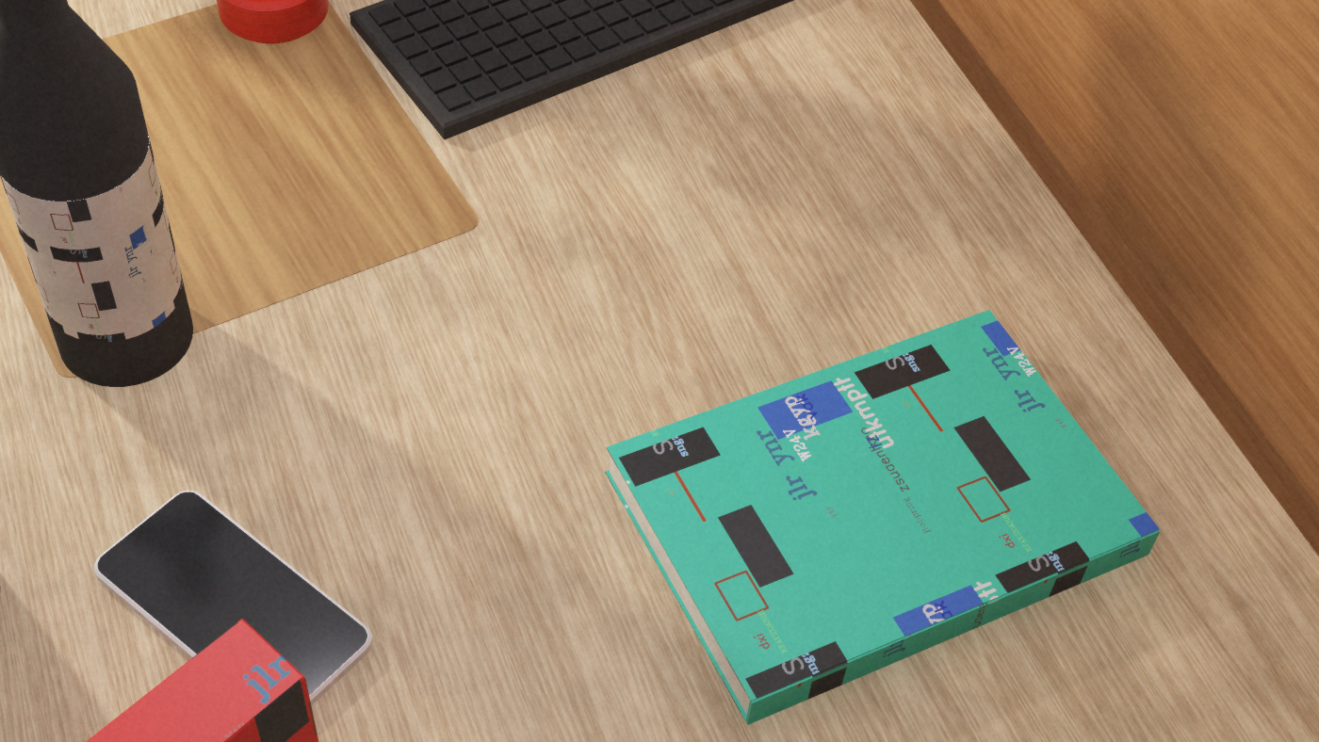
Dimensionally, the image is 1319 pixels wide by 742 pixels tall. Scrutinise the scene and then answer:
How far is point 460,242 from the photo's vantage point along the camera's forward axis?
3.546 feet

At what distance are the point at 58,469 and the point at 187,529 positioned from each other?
0.291 ft

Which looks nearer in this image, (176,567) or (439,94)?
(176,567)

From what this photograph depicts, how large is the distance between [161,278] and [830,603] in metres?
0.400

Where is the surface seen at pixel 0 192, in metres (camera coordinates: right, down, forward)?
(-0.405, -0.110, 1.086)

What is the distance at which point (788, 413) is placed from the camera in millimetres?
981

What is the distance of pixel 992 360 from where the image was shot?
1013 millimetres

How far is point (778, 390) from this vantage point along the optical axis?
0.991 m

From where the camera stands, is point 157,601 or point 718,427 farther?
point 718,427

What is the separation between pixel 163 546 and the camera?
36.37 inches

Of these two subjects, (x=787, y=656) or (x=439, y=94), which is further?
(x=439, y=94)

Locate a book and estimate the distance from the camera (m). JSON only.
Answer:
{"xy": [873, 510], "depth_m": 0.943}

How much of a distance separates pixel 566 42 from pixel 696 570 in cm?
42.5

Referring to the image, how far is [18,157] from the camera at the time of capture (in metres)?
0.860

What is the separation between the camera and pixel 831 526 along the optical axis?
0.935 metres

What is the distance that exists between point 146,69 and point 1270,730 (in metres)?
0.798

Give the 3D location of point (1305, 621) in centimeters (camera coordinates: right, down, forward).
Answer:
(34.5, 13.4, 94.3)

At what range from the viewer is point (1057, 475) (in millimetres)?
964
